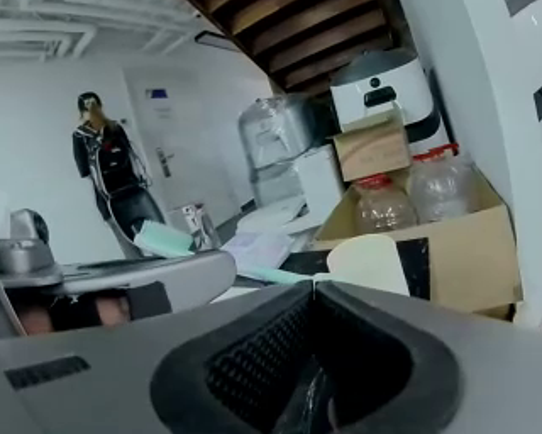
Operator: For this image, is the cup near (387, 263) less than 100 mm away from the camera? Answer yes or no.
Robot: No
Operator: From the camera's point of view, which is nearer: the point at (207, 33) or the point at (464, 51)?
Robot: point at (464, 51)
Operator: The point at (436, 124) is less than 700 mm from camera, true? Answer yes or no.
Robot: No
